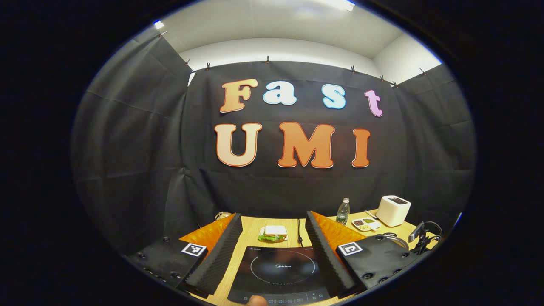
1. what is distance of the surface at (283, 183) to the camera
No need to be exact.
approximately 81 centimeters
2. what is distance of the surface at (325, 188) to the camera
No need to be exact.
approximately 80 centimeters
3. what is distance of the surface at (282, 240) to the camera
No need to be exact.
approximately 51 centimeters
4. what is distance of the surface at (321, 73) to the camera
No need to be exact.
approximately 89 centimeters
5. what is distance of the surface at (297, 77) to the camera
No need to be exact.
approximately 89 centimeters
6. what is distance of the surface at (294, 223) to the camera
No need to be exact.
approximately 70 centimeters
